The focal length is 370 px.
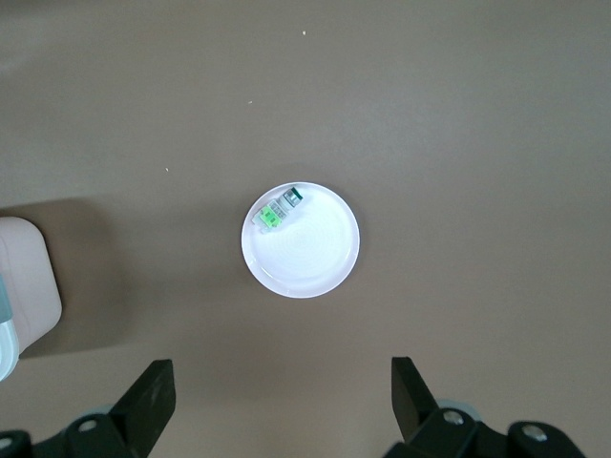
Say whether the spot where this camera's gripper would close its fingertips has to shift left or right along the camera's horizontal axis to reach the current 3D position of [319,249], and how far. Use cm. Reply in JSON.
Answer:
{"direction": "right", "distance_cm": 3.0}

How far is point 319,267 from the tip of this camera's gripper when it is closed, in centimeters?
43.5

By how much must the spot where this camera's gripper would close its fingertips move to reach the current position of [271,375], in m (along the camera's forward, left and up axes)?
(0.469, 0.051, -0.190)

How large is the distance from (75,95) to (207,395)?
0.53m

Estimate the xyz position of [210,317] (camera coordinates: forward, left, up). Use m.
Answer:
(0.618, 0.162, -0.145)

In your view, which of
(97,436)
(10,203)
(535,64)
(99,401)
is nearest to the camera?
(97,436)

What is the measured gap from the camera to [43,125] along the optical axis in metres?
0.57

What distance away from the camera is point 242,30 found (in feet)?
1.78

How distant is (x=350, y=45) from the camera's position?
0.55 meters

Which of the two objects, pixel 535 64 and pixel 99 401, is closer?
pixel 535 64

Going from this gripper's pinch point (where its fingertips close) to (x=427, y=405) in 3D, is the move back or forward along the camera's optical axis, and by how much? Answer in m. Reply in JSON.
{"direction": "back", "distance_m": 0.050}

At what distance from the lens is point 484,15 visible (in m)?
0.54

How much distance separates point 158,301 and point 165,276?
0.05m

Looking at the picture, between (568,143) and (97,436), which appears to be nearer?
(97,436)

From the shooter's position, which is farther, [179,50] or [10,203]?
[10,203]

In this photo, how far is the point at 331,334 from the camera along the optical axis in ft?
2.03

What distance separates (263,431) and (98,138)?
22.20 inches

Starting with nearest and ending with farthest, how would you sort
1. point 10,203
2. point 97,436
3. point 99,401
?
point 97,436 < point 10,203 < point 99,401

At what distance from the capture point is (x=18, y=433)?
100 millimetres

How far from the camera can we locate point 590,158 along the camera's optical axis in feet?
1.85

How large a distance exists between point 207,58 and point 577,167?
0.59 m

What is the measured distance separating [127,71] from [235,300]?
39.3cm

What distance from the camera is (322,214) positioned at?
0.58 meters

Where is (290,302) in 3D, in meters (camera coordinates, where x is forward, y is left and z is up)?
(0.611, 0.028, -0.120)

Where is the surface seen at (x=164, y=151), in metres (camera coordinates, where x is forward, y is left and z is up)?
(0.574, 0.223, 0.124)

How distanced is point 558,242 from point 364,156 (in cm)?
34.3

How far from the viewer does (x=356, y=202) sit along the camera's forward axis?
583 mm
